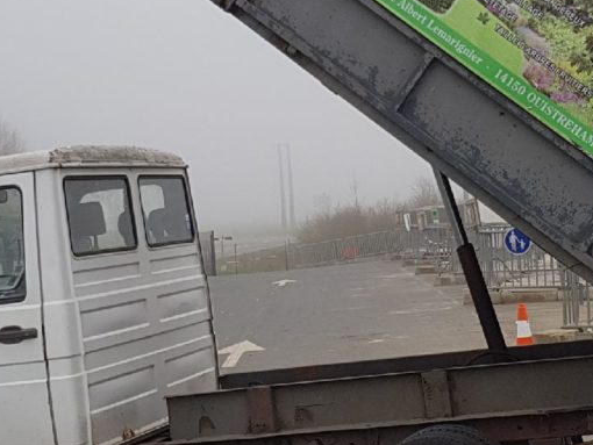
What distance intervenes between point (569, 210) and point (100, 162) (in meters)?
2.74

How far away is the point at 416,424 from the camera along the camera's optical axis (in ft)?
21.4

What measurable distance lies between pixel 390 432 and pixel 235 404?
87 centimetres

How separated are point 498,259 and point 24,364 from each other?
21.9m

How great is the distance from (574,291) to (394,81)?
11415 mm

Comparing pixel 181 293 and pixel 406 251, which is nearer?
pixel 181 293

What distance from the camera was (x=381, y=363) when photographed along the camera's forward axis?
8020mm

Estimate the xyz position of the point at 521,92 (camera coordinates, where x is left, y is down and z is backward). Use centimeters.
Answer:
(-107, -62, -596)

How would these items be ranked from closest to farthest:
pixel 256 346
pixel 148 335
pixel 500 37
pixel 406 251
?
1. pixel 500 37
2. pixel 148 335
3. pixel 256 346
4. pixel 406 251

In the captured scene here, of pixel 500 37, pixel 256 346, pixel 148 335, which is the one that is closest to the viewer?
pixel 500 37

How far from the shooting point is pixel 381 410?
6.68 meters

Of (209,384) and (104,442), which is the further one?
(209,384)

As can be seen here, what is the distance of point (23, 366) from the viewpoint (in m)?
6.59

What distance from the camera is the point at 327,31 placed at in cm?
615

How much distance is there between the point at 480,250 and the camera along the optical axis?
89.9 ft

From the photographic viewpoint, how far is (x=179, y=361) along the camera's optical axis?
770cm

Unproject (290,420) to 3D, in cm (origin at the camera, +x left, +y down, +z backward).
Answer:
(3, 107, -681)

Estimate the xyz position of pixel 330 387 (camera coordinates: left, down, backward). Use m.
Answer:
(-0.19, 0.89, -6.77)

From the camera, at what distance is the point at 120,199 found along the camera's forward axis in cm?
741

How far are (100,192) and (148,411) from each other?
129cm

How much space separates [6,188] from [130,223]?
90cm

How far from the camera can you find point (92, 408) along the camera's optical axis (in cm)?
661

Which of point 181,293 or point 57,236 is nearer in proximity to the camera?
point 57,236
